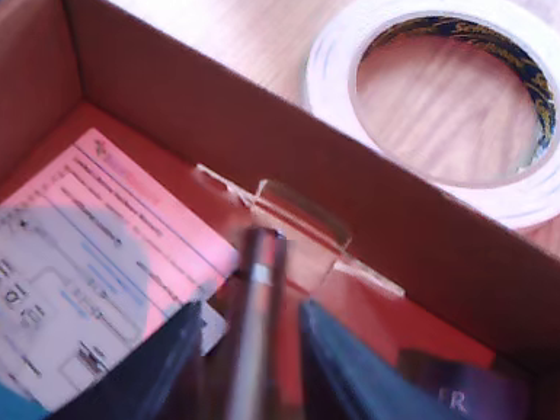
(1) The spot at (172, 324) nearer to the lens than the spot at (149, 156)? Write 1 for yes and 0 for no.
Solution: 1
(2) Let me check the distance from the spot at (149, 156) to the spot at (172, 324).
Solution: 12.5 cm.
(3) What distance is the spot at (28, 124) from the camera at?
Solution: 21.7 cm.
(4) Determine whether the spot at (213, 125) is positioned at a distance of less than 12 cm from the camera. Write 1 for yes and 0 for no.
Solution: 0
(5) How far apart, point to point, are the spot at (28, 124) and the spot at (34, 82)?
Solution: 1.8 cm.
